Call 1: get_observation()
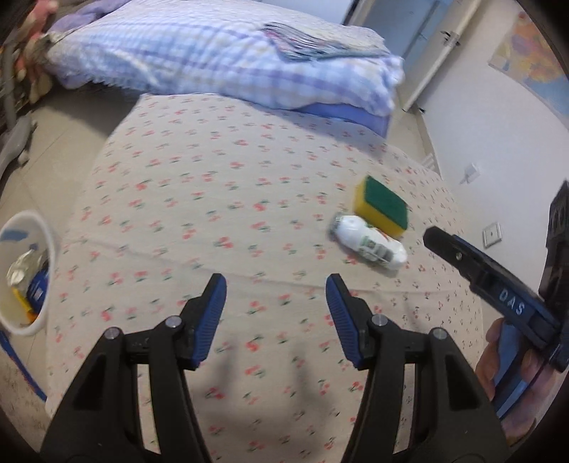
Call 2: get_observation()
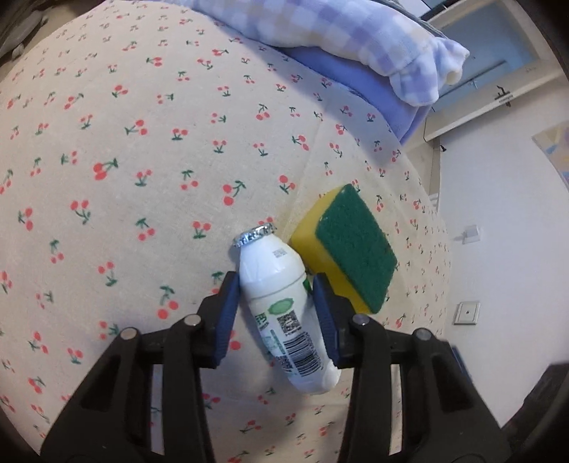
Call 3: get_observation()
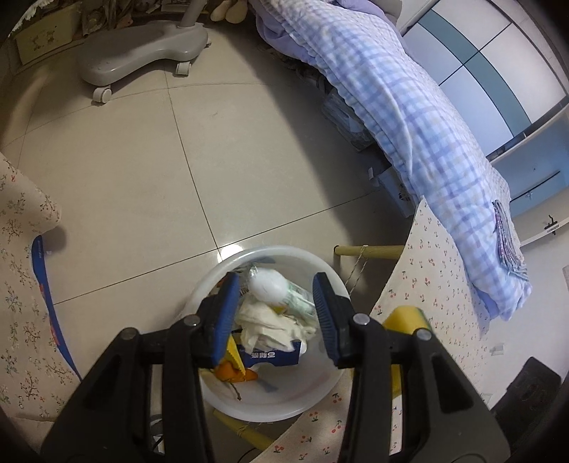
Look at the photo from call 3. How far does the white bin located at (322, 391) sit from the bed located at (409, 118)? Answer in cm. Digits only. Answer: 59.8
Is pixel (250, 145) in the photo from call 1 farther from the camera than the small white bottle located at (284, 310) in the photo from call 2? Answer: yes
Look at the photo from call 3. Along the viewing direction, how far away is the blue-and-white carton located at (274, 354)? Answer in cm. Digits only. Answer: 22.1
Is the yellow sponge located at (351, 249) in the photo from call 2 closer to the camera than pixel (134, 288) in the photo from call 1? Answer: yes
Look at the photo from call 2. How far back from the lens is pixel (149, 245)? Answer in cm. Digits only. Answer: 10.7
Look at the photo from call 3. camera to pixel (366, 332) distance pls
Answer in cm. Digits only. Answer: 6.8
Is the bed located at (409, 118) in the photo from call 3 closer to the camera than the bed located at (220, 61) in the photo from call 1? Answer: no
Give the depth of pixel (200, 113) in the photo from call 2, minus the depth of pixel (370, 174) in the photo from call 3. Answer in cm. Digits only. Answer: -67.6
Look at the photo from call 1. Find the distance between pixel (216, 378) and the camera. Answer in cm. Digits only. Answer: 16.0
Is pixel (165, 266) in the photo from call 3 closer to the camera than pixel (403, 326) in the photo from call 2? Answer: no
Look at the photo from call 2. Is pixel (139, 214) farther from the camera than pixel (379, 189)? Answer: no
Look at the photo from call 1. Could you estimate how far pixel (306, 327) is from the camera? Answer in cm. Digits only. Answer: 20.6
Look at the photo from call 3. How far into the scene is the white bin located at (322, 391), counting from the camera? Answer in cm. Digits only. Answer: 18.3
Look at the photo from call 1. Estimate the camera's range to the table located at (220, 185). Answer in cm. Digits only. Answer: 26.1
